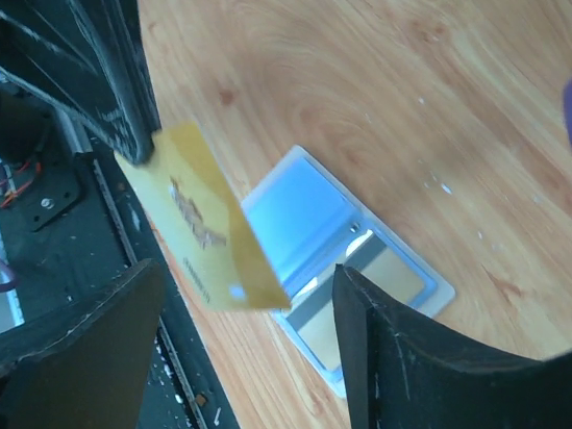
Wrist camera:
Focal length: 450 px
### Is the spot at pixel (195, 39) nearer to the camera than the holder at (316, 226), or the other way round?
1. the spot at pixel (195, 39)
2. the holder at (316, 226)
2

### I need to know: is the spot at pixel (179, 144) over 12 inches from the camera?
1. Yes
2. No
2

### Given the spot at pixel (194, 268) and the spot at pixel (492, 281), return the one farther from the camera.
1. the spot at pixel (194, 268)
2. the spot at pixel (492, 281)
2

### If you measured from the camera, would the spot at pixel (289, 316) or the spot at pixel (242, 155) be closer?
1. the spot at pixel (242, 155)
2. the spot at pixel (289, 316)
2

